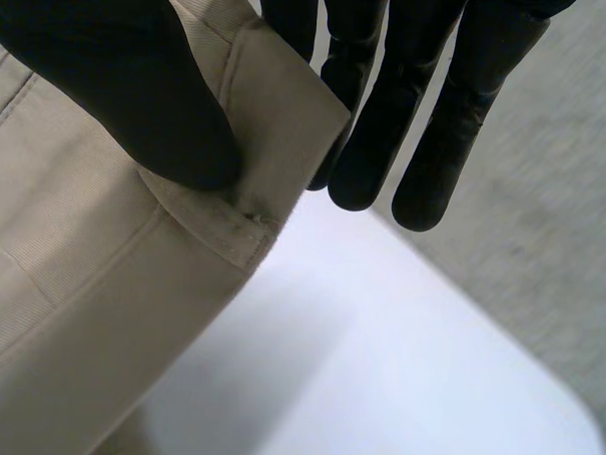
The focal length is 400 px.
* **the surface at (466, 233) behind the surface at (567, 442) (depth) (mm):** 120
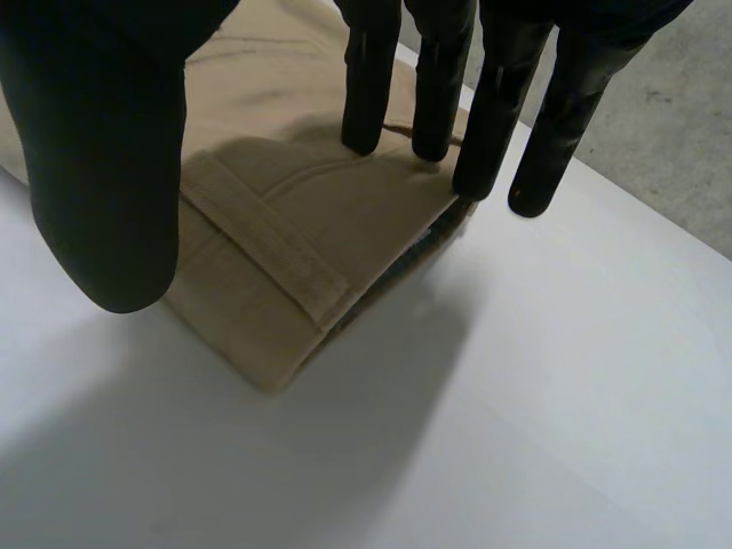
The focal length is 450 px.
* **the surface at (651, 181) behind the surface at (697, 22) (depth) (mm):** 78
